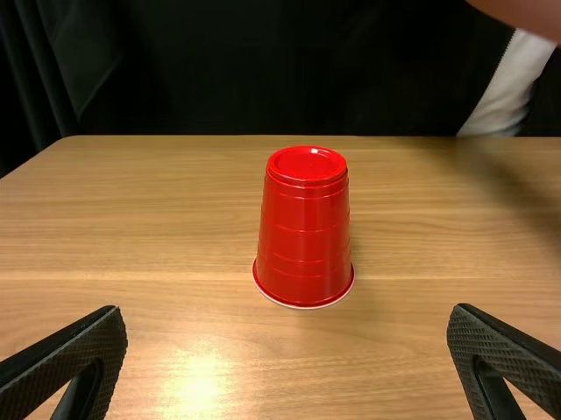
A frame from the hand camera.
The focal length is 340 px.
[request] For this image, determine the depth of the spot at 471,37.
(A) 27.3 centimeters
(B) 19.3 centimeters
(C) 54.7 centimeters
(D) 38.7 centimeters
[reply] C
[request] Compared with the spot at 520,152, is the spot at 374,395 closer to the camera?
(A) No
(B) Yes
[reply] B
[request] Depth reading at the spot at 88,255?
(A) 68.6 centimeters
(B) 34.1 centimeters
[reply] B
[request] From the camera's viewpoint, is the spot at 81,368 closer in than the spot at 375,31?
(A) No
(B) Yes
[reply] B
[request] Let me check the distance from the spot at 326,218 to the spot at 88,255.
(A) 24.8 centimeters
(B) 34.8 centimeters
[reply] A
